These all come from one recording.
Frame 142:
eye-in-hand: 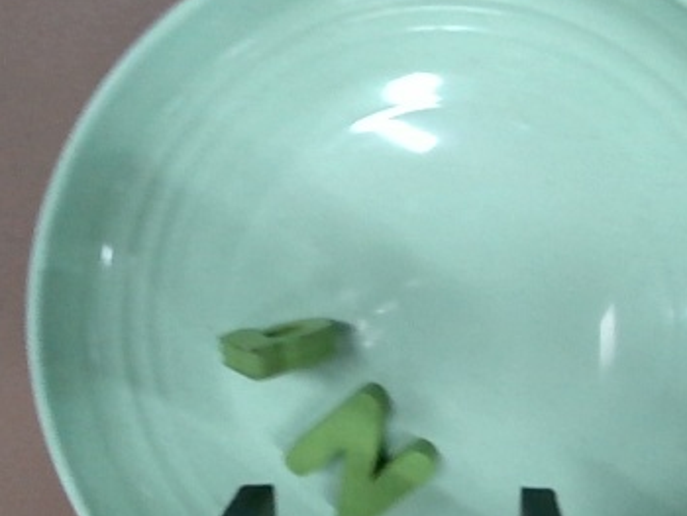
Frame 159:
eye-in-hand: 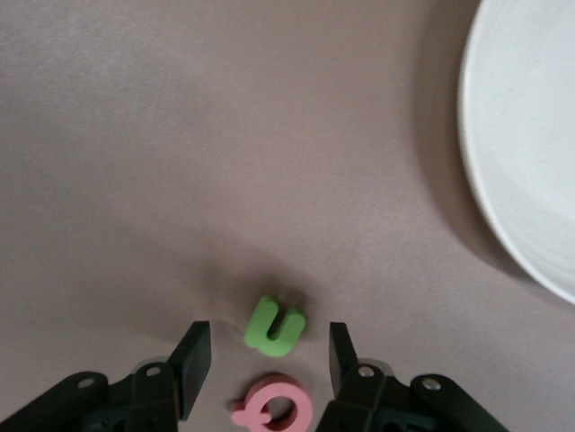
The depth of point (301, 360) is 17 centimetres.
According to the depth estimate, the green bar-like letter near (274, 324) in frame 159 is 17 centimetres from the camera.
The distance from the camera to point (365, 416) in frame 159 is 9 centimetres.
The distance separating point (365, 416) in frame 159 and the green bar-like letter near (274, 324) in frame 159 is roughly 9 centimetres.
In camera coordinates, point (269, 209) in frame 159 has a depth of 16 centimetres.
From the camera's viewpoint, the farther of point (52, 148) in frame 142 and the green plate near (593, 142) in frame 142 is point (52, 148) in frame 142.
